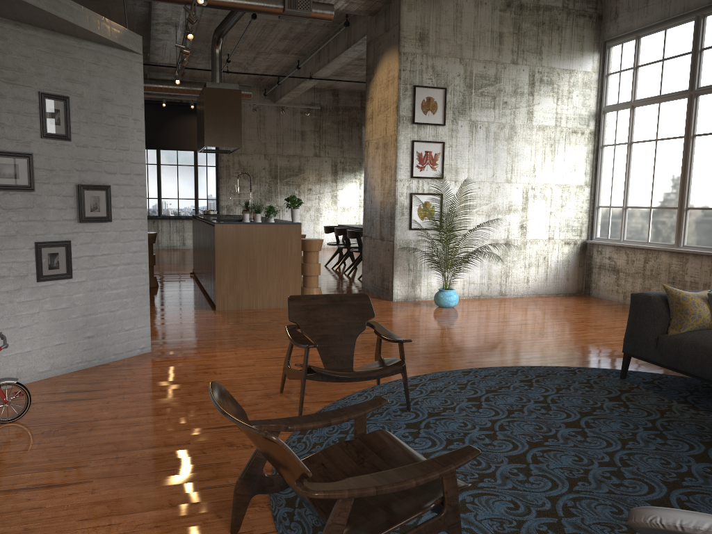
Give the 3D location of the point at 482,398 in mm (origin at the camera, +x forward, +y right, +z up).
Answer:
(5033, 1036, -914)

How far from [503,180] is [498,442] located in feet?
22.7

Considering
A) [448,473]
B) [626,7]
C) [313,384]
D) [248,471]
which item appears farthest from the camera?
[626,7]

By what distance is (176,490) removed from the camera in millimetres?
3363

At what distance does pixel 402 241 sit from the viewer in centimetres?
981

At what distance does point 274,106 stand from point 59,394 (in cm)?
1632

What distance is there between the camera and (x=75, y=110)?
5412 millimetres

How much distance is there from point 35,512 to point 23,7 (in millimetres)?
3603

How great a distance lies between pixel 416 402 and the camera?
490cm

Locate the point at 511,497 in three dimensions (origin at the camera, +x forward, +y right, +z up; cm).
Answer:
(334, 84, -114)

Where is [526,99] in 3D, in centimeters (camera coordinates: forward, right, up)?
(1018, 281, 310)

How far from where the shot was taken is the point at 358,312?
17.2 ft

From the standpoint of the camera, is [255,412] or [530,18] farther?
[530,18]

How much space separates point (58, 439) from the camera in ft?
13.3

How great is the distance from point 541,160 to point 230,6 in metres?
5.52

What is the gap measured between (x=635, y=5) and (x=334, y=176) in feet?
40.0

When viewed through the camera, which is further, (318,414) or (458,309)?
(458,309)

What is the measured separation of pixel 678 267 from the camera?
909 cm

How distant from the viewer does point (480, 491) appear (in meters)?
3.41

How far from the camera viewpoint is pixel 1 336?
14.3 ft

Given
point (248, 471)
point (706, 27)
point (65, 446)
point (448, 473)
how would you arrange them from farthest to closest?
point (706, 27) → point (65, 446) → point (248, 471) → point (448, 473)

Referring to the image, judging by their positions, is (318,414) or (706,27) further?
(706,27)

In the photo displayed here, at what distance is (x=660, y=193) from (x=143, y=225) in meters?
7.60
